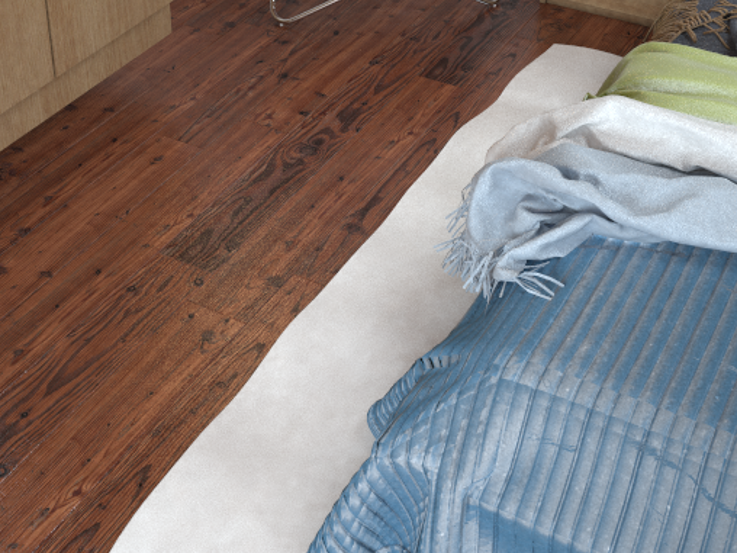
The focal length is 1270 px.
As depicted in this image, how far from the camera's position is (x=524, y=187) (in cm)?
214

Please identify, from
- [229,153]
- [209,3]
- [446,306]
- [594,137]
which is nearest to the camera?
[594,137]

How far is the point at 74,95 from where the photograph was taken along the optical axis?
279 cm

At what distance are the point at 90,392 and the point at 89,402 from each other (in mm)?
24

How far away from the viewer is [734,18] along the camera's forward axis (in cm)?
262

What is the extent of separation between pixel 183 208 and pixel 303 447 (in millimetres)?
723

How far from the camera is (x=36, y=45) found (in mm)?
2572

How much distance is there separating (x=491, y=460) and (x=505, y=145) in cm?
70

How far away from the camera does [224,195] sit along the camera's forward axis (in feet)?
8.96

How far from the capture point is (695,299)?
2009 millimetres

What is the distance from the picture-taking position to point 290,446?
7.12ft

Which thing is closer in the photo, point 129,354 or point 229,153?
point 129,354

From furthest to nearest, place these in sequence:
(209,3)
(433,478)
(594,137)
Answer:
1. (209,3)
2. (594,137)
3. (433,478)

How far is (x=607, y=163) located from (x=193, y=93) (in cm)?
123

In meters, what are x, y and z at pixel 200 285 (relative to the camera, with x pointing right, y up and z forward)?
(-0.32, -0.01, 2.50)

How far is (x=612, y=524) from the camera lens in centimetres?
179

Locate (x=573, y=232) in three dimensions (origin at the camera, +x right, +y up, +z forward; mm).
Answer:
(327, 70, 2071)

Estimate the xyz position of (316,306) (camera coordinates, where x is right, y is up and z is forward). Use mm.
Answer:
(-95, -52, 2422)

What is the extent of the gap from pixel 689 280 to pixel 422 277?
585 millimetres

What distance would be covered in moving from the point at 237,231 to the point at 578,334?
909 mm

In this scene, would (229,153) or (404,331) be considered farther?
(229,153)

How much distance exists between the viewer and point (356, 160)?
2831 mm
